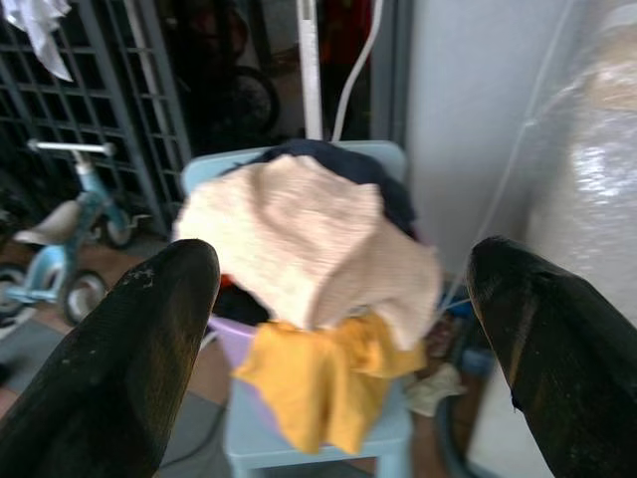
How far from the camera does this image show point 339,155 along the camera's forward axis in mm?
472

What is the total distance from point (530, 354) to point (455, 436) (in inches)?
37.23

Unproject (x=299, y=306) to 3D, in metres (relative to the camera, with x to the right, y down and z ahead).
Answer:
(-0.019, 0.057, 0.342)

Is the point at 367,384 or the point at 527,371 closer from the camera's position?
the point at 527,371

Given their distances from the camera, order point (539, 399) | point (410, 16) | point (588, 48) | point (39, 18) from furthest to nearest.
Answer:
point (39, 18) > point (410, 16) > point (588, 48) > point (539, 399)

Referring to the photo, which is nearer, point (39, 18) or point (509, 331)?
point (509, 331)

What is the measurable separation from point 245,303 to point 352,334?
125 millimetres

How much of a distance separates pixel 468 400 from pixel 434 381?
0.090 metres

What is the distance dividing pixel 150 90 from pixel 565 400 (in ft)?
4.622

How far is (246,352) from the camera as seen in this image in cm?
44.8

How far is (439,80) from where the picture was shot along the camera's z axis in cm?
92.2

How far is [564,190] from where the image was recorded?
408 millimetres

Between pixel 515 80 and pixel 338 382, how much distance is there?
773 mm

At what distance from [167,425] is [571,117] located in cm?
43.1

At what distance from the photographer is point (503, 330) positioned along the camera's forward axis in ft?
0.278

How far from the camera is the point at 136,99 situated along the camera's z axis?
4.229 ft

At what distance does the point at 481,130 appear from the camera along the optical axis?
3.079 ft

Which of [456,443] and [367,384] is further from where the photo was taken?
[456,443]

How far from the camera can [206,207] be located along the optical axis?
410 mm

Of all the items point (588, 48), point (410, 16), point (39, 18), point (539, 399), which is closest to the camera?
point (539, 399)

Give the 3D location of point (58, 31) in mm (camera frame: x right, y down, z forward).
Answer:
(-806, -631, 1237)

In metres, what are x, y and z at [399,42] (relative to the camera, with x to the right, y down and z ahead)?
(0.169, -0.425, 0.880)

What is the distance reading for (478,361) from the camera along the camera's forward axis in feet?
3.407
